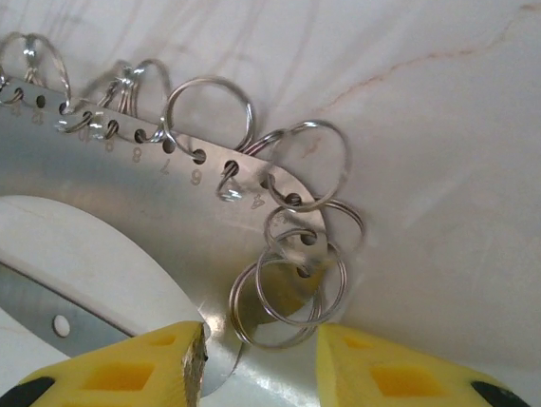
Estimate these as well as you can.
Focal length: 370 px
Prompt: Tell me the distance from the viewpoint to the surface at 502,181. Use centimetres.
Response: Close to 8.3cm.

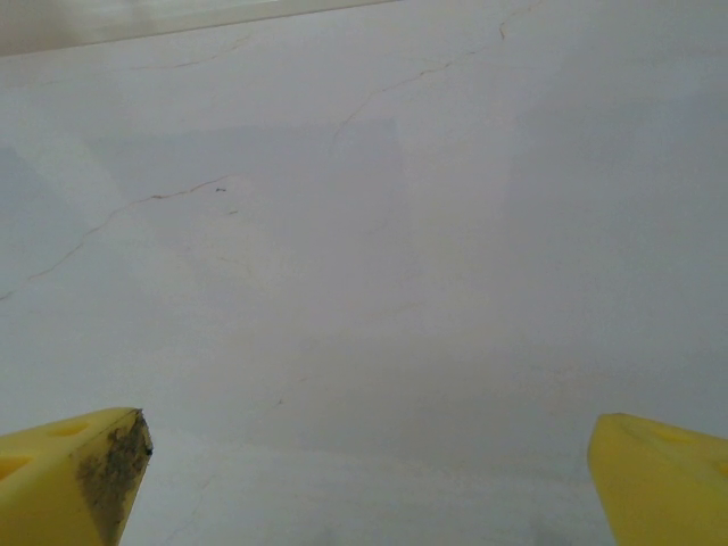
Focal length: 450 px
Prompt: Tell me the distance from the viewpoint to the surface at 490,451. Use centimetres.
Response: Close to 14.9cm.

